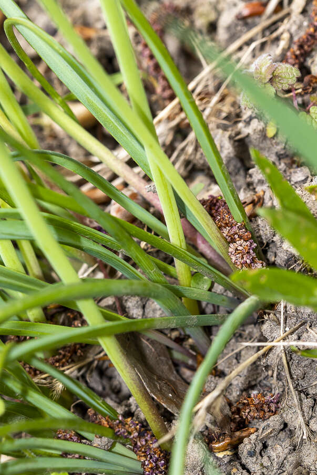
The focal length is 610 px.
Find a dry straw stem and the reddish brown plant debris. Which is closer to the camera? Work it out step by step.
Dry straw stem: pixel (222, 387), depth ≈ 21.9 cm
Reddish brown plant debris: pixel (233, 234), depth ≈ 27.7 cm
Comparison: 21.9 < 27.7
Closer to the camera: dry straw stem
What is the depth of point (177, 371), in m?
0.32
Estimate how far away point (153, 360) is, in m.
0.30
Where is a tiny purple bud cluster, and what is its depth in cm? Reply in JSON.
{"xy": [138, 442], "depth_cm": 27.1}
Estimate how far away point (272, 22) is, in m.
0.38
